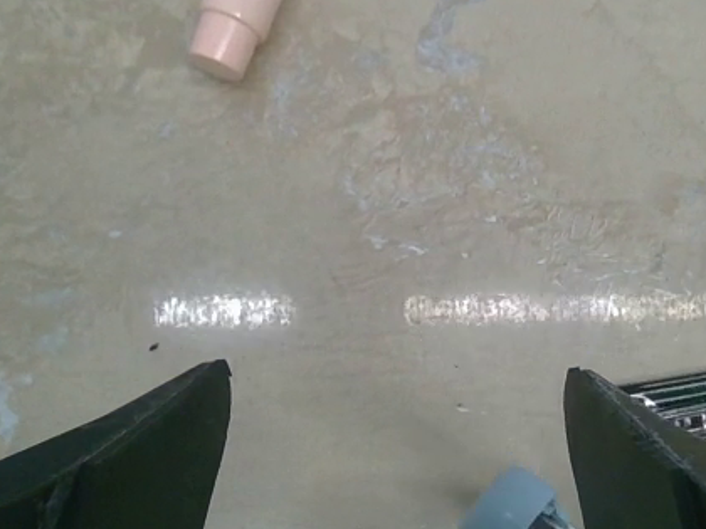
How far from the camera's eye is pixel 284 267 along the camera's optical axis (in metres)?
0.297

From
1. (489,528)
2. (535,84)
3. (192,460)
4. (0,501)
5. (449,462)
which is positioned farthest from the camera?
(535,84)

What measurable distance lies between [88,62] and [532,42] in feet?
0.684

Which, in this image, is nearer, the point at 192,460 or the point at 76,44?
the point at 192,460

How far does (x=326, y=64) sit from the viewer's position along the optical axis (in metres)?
0.314

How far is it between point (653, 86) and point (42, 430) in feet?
1.044

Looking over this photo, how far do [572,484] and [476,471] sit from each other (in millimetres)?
43

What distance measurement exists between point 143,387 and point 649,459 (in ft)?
0.789

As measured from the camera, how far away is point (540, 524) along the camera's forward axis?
0.768ft

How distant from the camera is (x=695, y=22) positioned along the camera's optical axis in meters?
0.313

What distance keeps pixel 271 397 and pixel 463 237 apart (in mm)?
110

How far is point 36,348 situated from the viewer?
29.3 centimetres

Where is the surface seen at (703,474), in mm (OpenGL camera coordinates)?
(46, -28, -81)

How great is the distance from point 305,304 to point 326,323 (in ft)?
0.041

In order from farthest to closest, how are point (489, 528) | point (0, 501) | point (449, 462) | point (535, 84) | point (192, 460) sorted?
point (535, 84)
point (449, 462)
point (489, 528)
point (192, 460)
point (0, 501)

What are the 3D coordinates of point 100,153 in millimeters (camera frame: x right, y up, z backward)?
(-112, 50, -308)

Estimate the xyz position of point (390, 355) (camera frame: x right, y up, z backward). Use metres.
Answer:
(0.017, -0.040, -0.288)

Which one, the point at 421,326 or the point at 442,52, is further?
the point at 442,52

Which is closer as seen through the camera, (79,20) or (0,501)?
(0,501)

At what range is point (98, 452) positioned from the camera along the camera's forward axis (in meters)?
0.096

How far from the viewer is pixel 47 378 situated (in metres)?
0.291

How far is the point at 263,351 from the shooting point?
290 mm

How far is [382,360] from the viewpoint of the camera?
0.288 metres
